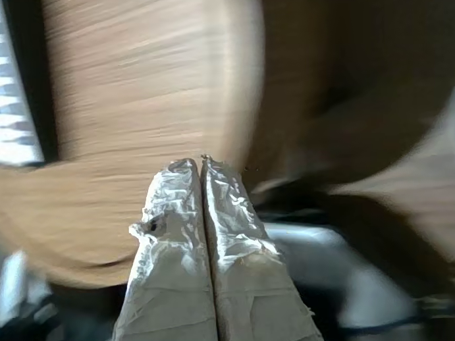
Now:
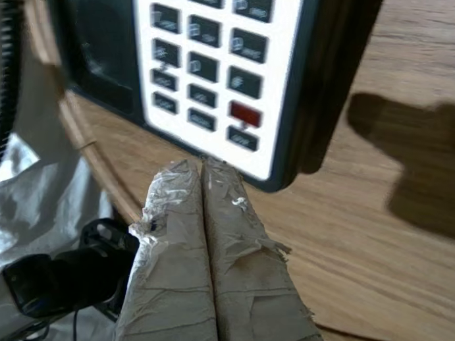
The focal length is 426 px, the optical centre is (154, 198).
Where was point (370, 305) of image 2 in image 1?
[117, 233]
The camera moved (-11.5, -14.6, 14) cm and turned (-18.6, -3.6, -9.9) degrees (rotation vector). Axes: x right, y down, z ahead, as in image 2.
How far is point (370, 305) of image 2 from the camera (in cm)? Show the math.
Same point in image 1: (117, 233)
Lens distortion: small
With the camera's turn undone = (117, 233) rotated by (18.6, 3.6, 9.9) degrees = (150, 89)
Shift in x = 150 - 370 = -220 px
Pixels from centre = 150 - 154 = -4 px
Depth = (focal length * move right - pixels from centre * move ahead) / shift = (426 * (-11.5) - (-4) * 14) / (-220) = (-4899 - (-56)) / (-220) = -4843 / (-220) = 22.0 cm
